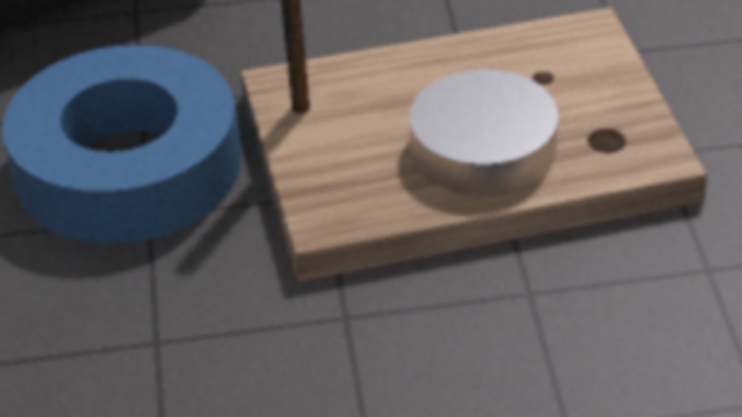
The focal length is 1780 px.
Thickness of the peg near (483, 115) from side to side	4 cm
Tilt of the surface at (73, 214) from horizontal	90°
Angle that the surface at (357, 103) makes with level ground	0°
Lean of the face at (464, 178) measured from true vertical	0°
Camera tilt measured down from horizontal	42°
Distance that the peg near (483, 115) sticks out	1 cm
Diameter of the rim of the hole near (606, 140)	1 cm
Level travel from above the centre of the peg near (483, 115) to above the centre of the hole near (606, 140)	3 cm
